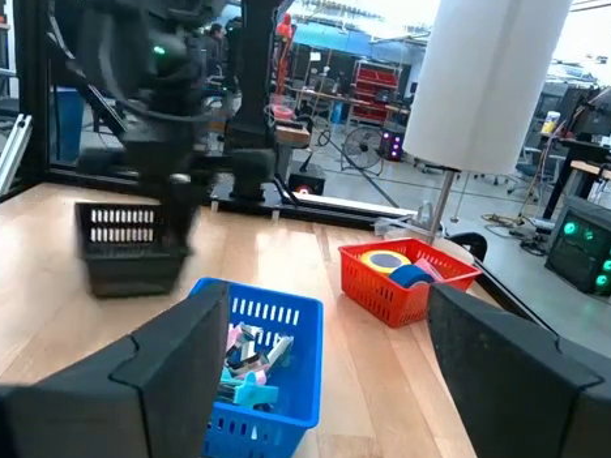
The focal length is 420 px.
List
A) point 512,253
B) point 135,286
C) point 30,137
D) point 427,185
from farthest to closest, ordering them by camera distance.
1. point 427,185
2. point 512,253
3. point 30,137
4. point 135,286

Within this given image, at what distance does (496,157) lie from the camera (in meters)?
0.541

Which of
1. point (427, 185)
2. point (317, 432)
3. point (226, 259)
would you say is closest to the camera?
point (317, 432)

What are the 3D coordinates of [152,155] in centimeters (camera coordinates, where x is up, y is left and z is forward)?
(6.3, 13.3, 36.3)

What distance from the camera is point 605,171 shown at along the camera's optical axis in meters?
3.111

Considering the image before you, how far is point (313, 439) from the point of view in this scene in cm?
30.1

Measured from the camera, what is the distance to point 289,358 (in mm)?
377

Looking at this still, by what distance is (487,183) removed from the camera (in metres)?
5.196

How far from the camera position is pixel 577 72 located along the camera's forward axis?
3713mm

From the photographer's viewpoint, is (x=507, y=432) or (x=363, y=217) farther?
(x=363, y=217)

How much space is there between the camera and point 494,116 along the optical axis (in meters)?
0.520

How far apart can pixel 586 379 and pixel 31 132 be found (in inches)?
30.73

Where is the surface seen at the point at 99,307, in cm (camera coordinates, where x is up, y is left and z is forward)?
(-7.5, 19.7, 39.9)

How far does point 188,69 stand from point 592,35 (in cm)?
441.4

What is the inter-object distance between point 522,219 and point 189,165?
4056 millimetres

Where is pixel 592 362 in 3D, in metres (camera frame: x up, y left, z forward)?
(-0.021, -0.045, 0.067)

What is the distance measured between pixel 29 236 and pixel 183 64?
1.068ft

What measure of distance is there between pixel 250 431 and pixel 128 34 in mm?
289

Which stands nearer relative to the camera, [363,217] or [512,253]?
[363,217]

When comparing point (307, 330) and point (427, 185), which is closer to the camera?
point (307, 330)

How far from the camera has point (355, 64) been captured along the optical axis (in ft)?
13.820

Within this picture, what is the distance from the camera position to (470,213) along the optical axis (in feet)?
14.189

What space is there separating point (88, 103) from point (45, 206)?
0.627 feet
